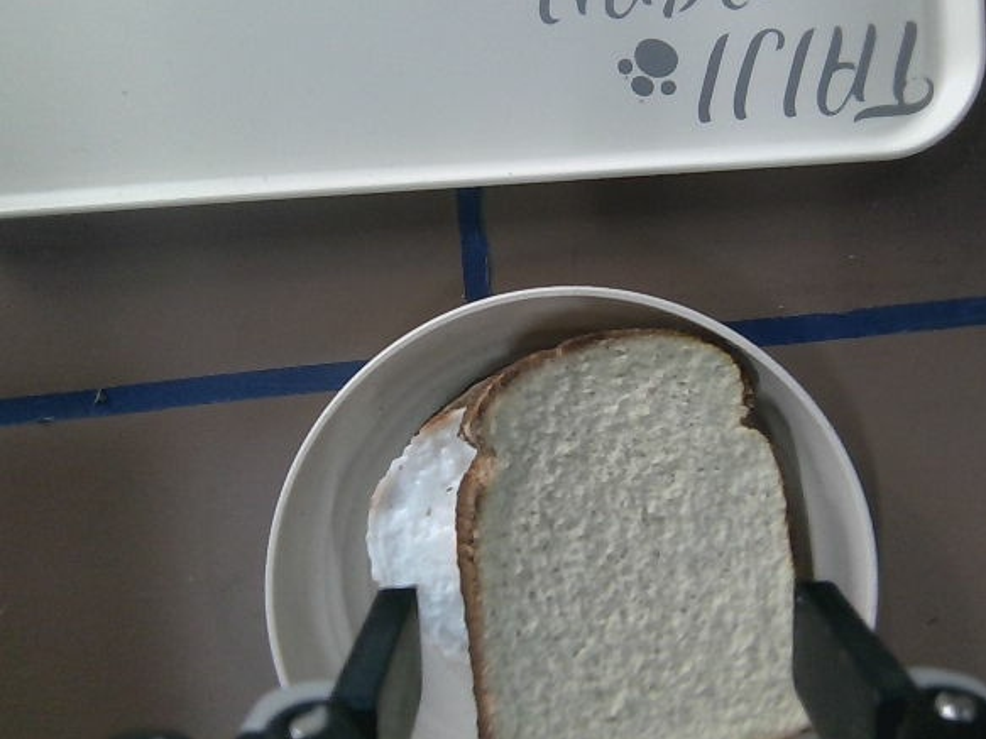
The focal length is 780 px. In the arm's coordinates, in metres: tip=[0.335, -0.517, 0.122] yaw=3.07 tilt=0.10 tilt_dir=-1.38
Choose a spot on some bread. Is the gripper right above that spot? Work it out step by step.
Bread: pixel (626, 540)
Going straight down, the gripper lands at: (593, 533)
Error right in the picture ≈ 0.010 m
Error up in the picture ≈ -0.002 m
Picture right, in the arm's axes = (cos(yaw), sin(yaw)) = (cos(3.07), sin(3.07)) = (-0.997, 0.072)
Picture up, in the arm's axes = (-sin(yaw), cos(yaw)) = (-0.072, -0.997)
Move = error right * picture right + error up * picture up = 0.010 * (-0.997, 0.072) + (-0.002) * (-0.072, -0.997) = (-0.010, 0.003) m
New position = tip + move = (0.335, -0.517) + (-0.010, 0.003) = (0.325, -0.514) m
Distance to move = sqrt((-0.010)^2 + 0.003^2) = 0.010 m
Lined up (within 0.02 m)? 0.010 < 0.02, so yes
